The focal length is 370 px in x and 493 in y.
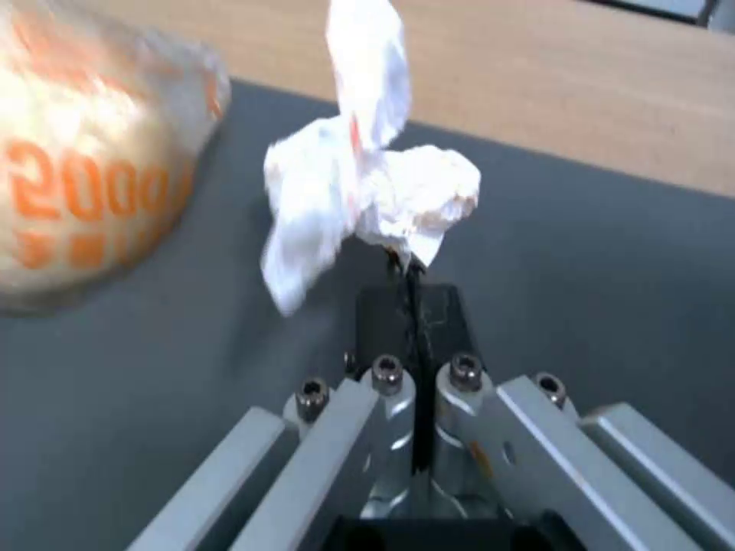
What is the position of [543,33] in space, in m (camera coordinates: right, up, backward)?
(0.142, 0.148, -0.302)

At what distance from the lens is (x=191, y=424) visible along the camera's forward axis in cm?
9.9

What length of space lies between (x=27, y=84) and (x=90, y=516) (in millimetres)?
83

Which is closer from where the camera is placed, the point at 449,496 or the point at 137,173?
the point at 449,496

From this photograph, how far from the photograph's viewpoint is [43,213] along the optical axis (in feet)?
0.34

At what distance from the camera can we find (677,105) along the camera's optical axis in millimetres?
274

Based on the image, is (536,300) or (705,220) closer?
(536,300)

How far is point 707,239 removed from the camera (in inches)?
7.41

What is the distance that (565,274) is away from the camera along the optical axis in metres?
0.16

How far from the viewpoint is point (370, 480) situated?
0.266 ft

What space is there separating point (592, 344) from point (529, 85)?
0.535 ft

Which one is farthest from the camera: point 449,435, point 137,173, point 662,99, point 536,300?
point 662,99

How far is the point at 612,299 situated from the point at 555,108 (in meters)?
0.12

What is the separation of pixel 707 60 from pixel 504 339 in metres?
0.37

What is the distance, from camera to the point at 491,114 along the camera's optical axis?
0.730 feet

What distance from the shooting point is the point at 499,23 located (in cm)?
30.0

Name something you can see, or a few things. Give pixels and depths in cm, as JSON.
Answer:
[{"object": "ball", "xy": [85, 167], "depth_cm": 10.8}, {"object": "crumpled white tissue", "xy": [368, 190], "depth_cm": 11.5}]

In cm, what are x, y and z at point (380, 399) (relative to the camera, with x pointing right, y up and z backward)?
(0.3, -2.1, -8.4)
